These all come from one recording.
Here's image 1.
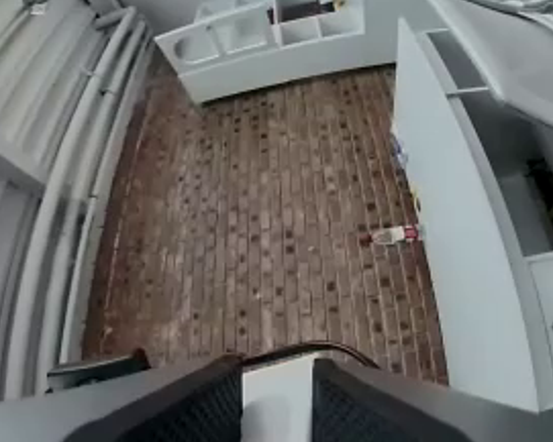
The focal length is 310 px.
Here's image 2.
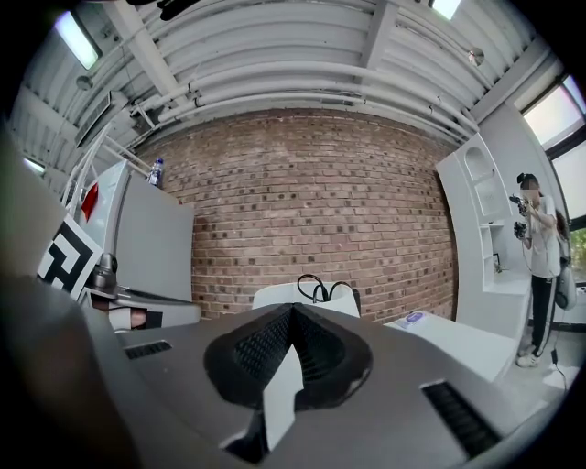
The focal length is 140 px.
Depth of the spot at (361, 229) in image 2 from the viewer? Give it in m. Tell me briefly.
0.84 m.
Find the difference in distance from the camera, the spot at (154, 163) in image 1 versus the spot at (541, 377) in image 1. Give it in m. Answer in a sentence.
The spot at (154, 163) in image 1 is farther by 1.45 m.
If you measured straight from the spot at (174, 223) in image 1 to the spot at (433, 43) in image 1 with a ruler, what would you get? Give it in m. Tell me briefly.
Roughly 1.49 m.
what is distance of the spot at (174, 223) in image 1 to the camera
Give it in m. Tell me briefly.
Depth: 1.67 m.
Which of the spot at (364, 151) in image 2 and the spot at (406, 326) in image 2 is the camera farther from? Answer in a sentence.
My answer is the spot at (364, 151) in image 2.
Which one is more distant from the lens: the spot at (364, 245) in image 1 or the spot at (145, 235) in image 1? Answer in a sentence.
The more distant is the spot at (145, 235) in image 1.
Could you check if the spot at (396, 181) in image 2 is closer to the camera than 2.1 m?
yes
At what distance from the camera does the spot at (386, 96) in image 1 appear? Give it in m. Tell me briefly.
Maybe 1.66 m.
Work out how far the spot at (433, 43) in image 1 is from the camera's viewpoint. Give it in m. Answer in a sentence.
The depth is 0.93 m.
